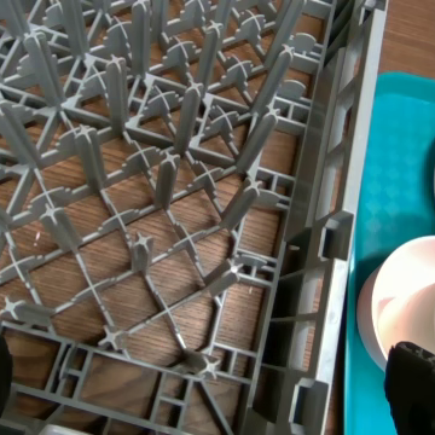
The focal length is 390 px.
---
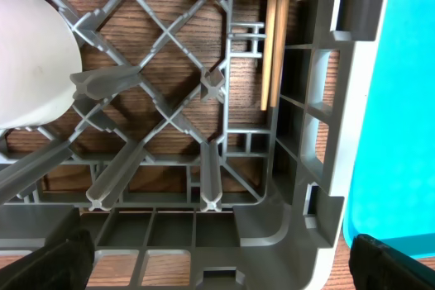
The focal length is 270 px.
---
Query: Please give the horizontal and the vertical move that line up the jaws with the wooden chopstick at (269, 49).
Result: Right: 2.9 cm, up: 5.4 cm.
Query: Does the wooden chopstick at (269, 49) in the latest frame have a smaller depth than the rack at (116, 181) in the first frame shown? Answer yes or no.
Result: Yes.
